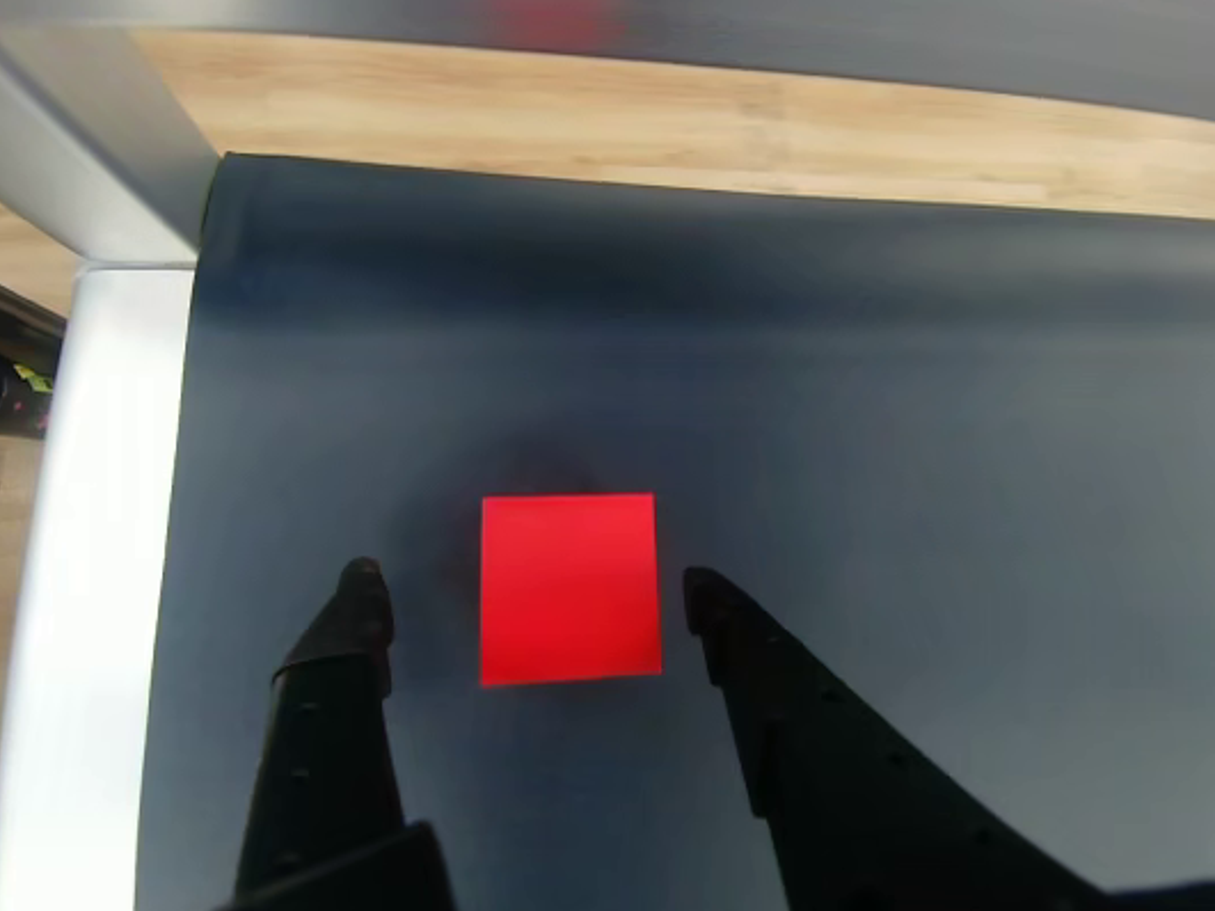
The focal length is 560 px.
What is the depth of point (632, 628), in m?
0.09
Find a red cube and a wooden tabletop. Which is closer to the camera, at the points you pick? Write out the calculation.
Red cube: pixel (568, 584), depth ≈ 9.4 cm
Wooden tabletop: pixel (785, 122), depth ≈ 109.8 cm
Depths: 9.4 < 109.8
Answer: red cube
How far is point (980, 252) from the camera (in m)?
0.16
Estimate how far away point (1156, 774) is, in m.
0.13
